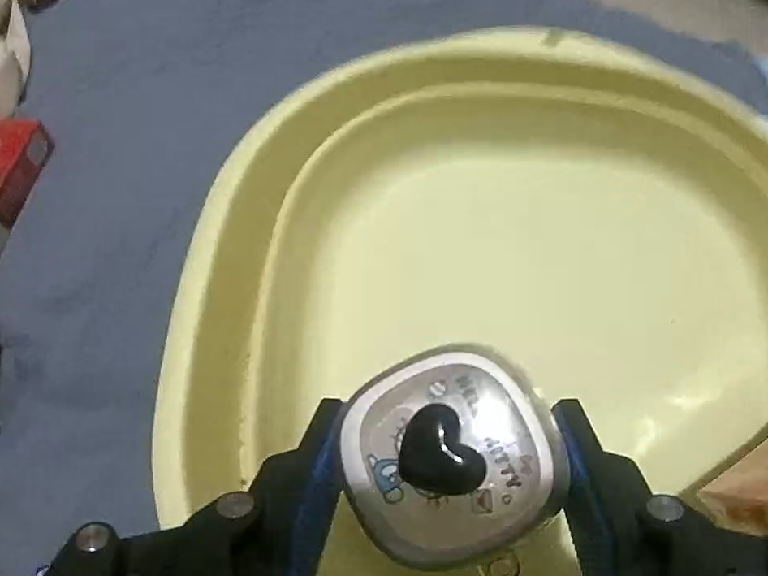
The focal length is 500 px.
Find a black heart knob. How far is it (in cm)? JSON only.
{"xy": [452, 456], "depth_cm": 8.8}
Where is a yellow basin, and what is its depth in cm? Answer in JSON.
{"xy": [533, 206], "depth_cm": 19.6}
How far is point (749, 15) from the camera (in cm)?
126.7
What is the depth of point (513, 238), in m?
0.190
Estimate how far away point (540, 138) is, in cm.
20.4
